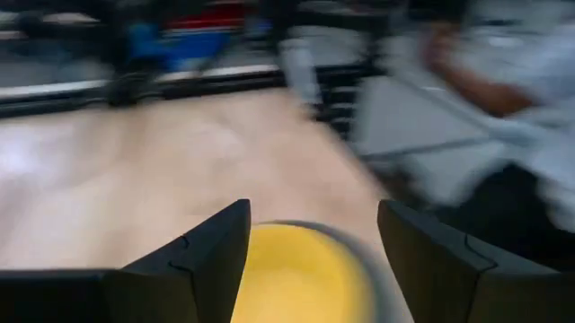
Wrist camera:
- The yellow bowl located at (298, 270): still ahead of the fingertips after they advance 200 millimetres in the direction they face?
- No
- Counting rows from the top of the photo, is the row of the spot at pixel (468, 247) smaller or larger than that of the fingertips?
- Larger
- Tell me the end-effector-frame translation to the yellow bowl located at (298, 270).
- Left by 3 millimetres, down by 125 millimetres, forward by 118 millimetres
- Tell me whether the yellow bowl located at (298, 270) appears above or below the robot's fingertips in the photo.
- Below
